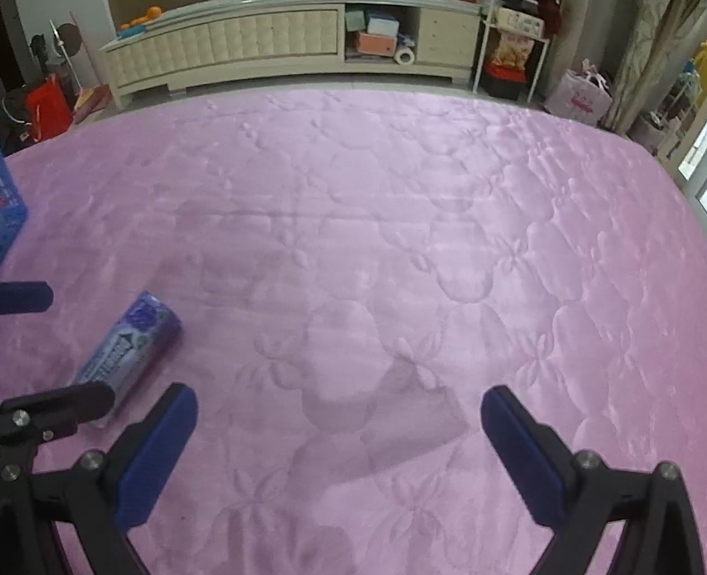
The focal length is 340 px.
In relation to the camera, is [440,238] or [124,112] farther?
[124,112]

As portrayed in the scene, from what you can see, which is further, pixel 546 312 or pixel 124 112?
pixel 124 112

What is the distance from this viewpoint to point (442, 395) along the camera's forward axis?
155 mm

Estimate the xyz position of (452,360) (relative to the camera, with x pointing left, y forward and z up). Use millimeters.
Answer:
(-50, 165, -37)

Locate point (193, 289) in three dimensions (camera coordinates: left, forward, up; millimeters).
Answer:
(93, 183, -1)

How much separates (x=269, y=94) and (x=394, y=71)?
118.0 centimetres

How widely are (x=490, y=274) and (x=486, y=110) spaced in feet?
0.745

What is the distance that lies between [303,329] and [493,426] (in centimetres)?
10.6

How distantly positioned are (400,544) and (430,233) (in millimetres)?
175

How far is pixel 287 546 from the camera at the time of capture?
0.113m

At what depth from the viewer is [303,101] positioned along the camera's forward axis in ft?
1.012

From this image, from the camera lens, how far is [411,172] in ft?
0.807

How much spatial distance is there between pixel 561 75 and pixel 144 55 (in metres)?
1.823

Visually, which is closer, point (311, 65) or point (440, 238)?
point (440, 238)

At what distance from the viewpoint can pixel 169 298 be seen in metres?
0.179

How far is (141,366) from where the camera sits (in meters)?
0.146

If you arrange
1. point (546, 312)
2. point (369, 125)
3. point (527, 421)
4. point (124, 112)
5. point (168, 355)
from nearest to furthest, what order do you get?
point (527, 421)
point (168, 355)
point (546, 312)
point (369, 125)
point (124, 112)

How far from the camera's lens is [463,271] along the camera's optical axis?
19.6 cm

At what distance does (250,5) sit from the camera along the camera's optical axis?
3.031 ft

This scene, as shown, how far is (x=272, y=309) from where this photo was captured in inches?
7.01

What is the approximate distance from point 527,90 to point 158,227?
5.309ft

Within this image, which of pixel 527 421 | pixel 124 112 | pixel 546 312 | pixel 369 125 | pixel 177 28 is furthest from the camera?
pixel 124 112

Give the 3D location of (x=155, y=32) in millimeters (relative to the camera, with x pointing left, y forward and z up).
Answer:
(801, 927, 1054)
